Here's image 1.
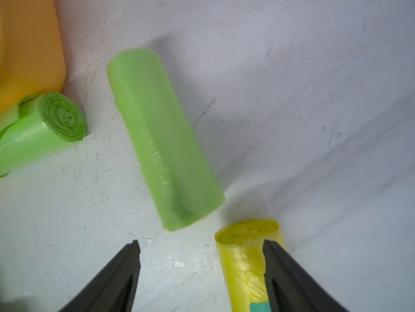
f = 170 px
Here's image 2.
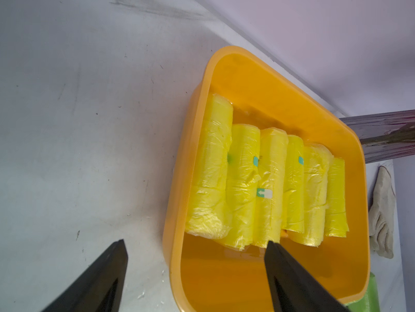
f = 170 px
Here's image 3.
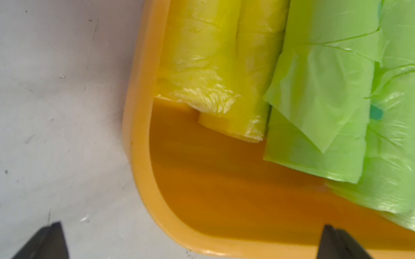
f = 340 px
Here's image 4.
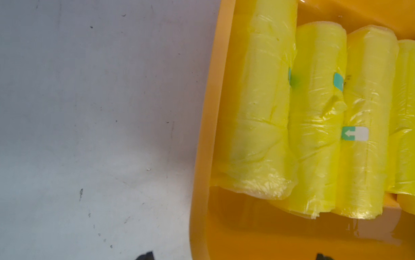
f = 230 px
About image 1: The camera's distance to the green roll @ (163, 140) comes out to 0.130 m.
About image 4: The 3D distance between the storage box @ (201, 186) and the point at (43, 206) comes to 0.112 m.
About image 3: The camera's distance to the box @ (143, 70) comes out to 0.143 m.
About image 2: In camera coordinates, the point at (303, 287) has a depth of 0.066 m.
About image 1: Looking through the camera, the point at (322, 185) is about 0.153 m away.
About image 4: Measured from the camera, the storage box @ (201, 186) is 0.109 m away.
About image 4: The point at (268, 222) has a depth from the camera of 0.184 m.
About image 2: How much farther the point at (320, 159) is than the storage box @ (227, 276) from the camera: 0.067 m.
